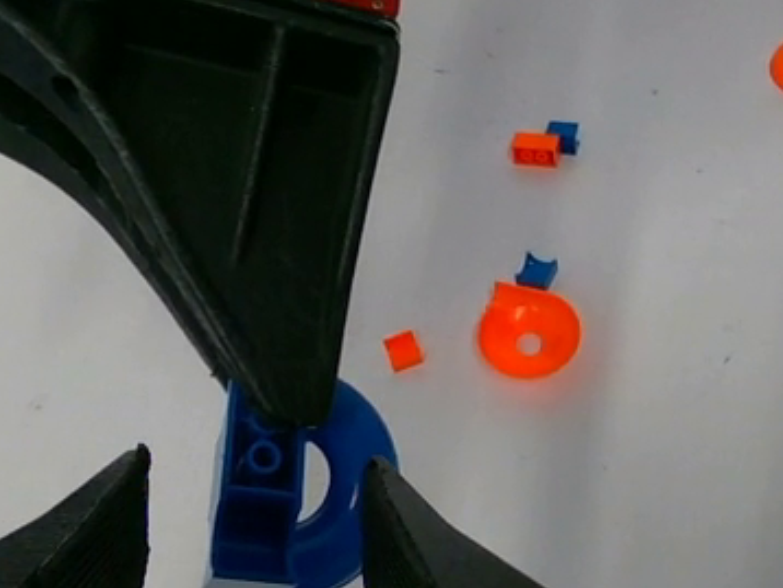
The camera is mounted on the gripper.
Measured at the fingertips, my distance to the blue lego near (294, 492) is 1.6 cm.
